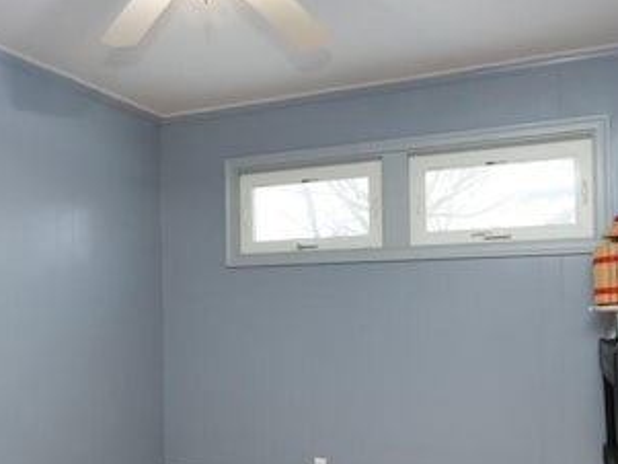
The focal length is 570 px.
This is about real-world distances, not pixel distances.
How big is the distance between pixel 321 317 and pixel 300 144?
1.05m

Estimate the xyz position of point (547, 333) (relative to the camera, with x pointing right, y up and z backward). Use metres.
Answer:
(1.21, -0.52, -2.85)

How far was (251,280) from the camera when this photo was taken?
356cm

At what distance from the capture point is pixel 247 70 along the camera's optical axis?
3.15 m

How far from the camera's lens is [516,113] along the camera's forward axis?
3040 mm

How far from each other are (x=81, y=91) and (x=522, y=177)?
2.45 m

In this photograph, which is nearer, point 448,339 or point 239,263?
point 448,339

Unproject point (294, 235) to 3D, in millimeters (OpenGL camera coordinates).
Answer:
(-84, -33, -3545)

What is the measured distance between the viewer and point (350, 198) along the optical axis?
11.3 ft

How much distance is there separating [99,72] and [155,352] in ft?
5.56

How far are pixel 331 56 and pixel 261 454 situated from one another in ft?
7.60

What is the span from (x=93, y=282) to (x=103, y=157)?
73 cm

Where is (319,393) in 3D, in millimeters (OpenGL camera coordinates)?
(64, -961, -3308)

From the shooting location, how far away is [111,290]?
338 cm

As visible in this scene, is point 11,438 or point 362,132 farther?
point 362,132

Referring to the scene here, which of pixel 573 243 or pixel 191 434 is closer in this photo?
pixel 573 243

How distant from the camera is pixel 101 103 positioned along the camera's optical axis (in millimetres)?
3436

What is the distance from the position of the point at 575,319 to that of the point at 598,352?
0.19 m

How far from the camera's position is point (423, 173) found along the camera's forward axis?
10.6 feet

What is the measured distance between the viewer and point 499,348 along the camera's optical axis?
2933 mm

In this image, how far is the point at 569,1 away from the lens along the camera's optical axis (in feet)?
8.01
